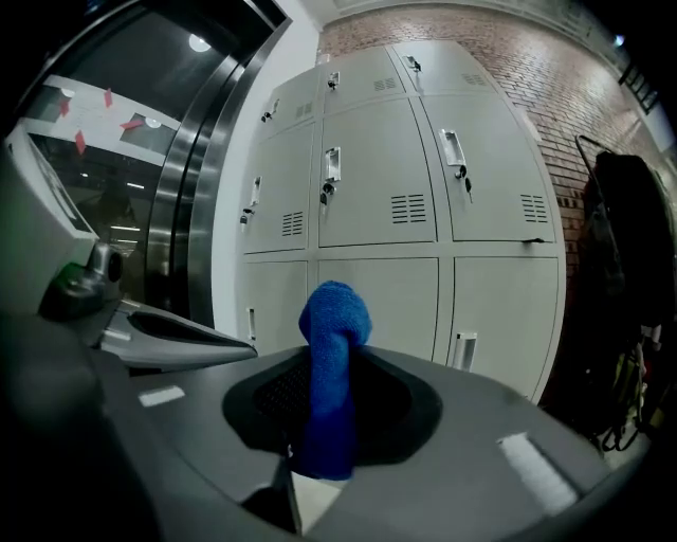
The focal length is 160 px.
[request] Is pixel (386,277) or pixel (270,157) the nearer one?
[reply] pixel (386,277)
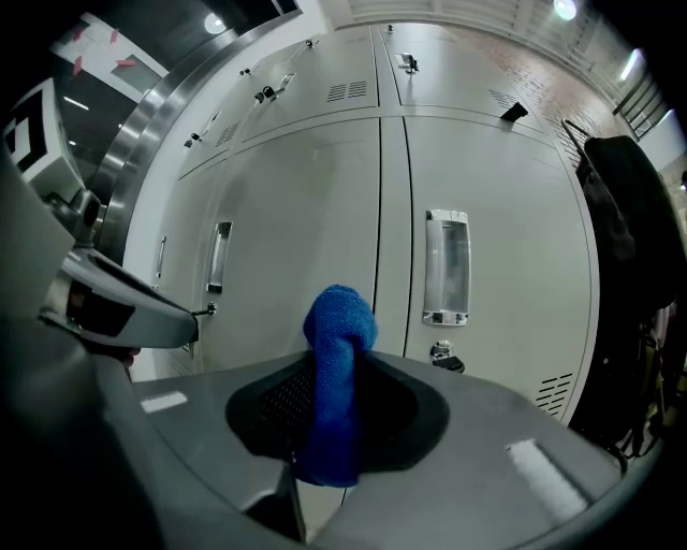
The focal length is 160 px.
[request] Is pixel (267,266) or pixel (415,207) the nearer one?
[reply] pixel (415,207)
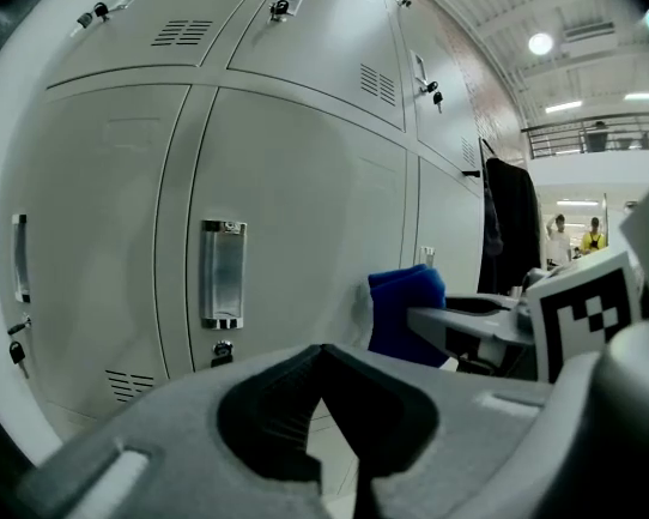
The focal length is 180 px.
[request] Is pixel (473,258) or the cloth located at (404,312) the nearer one?
[reply] cloth located at (404,312)
